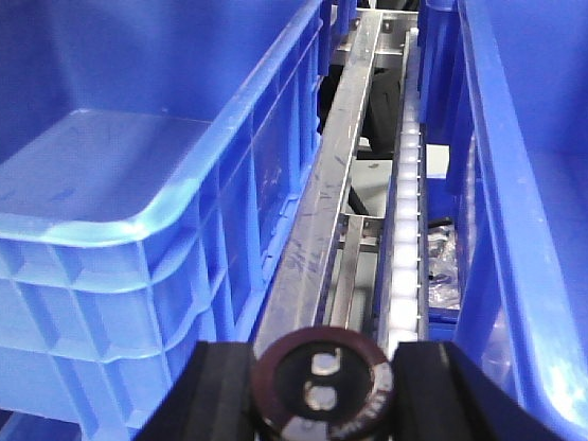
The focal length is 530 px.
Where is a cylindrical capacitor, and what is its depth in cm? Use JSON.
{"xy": [321, 382], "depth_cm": 9.8}
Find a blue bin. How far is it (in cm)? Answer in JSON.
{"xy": [152, 138], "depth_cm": 59.5}
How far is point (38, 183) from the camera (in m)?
0.523
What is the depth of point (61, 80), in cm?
60.5
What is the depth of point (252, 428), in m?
0.092
